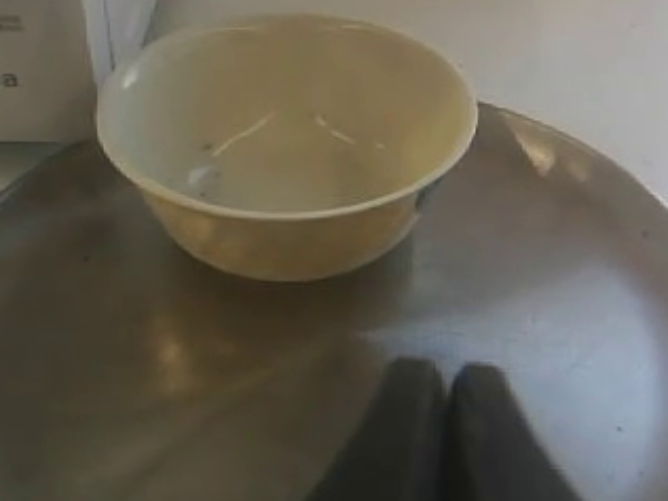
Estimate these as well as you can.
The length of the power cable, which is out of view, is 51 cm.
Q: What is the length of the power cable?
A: The power cable is 51 cm long.
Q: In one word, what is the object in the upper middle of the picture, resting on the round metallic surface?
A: Bowl
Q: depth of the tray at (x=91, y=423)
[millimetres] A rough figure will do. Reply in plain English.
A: I'd say 332 mm.
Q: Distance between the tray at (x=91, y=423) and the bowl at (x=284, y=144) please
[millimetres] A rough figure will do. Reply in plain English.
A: My estimate is 142 mm.
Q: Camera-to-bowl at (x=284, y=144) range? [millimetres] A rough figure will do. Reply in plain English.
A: Roughly 424 mm from the viewpoint.
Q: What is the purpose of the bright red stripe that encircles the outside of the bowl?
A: The bowl has no red stripe.
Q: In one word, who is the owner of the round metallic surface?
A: Unknown
